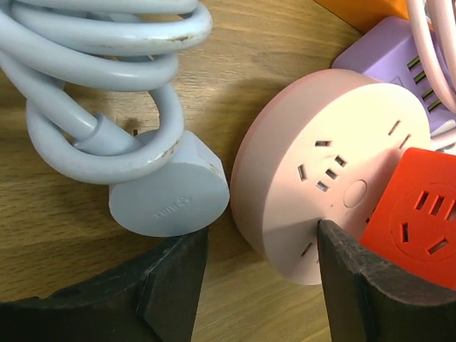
Which way should I jog the tool to line it up with the purple power strip near (383, 55), left or right? Tell me briefly. -> Measured against the claw, the purple power strip near (383, 55) lies right.
Does the TCP fall short of the purple power strip near (383, 55) after 6 in along its heading? -> No
